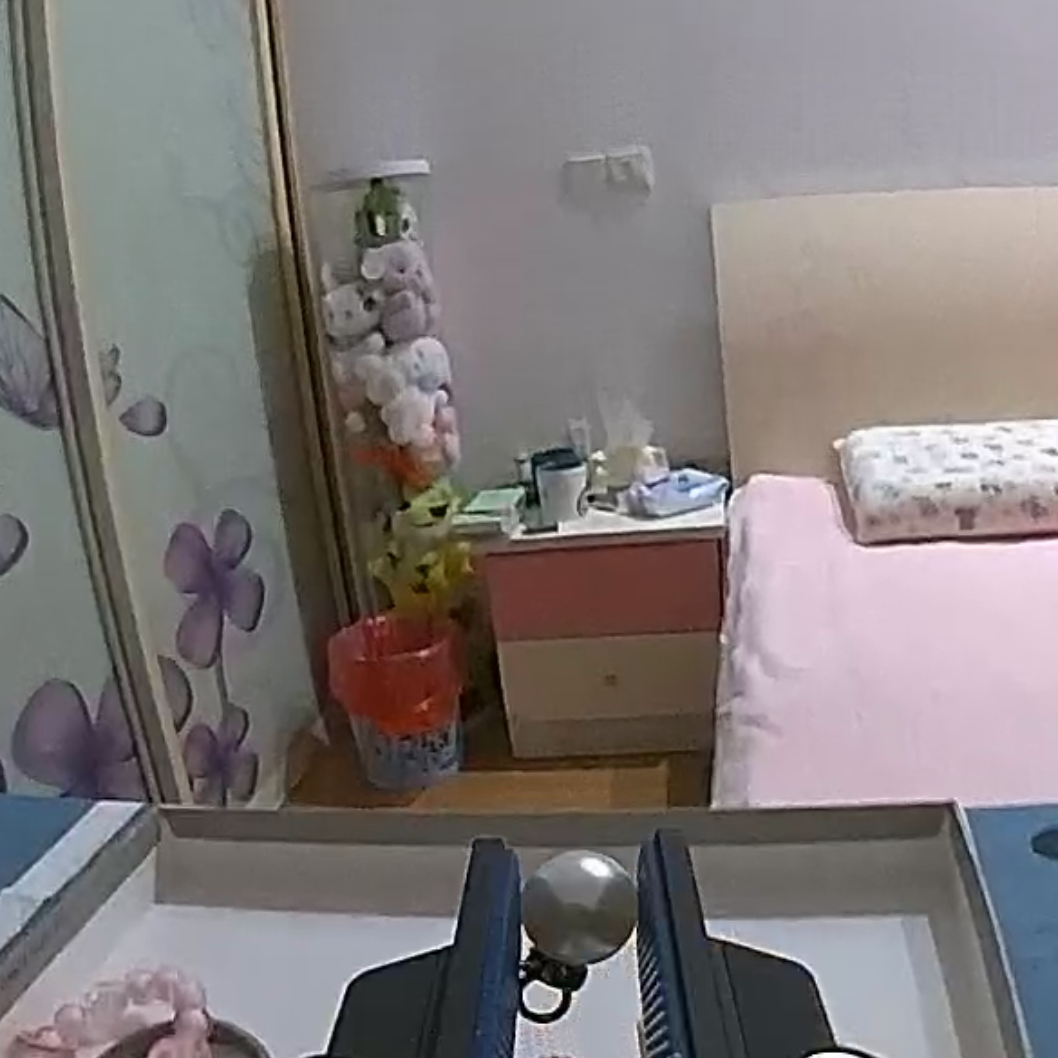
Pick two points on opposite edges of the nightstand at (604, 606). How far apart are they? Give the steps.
True span ~ 46.9 cm
Opposite edges: (600, 513), (612, 753)
Span in the image = sqrt((612 - 600)**2 + (753 - 513)**2) = 240 px
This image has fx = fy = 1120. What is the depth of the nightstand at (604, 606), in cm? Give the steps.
Depth = focal length * true span / span in the image = 1120 * 46.9 / 240 = 218.9 cm
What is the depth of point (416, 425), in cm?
216.1
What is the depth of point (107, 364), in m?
1.62
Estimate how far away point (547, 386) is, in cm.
231.2
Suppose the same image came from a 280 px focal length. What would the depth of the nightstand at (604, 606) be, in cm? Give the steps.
Depth = focal length * true span / span in the image = 280 * 46.9 / 240 = 54.7 cm
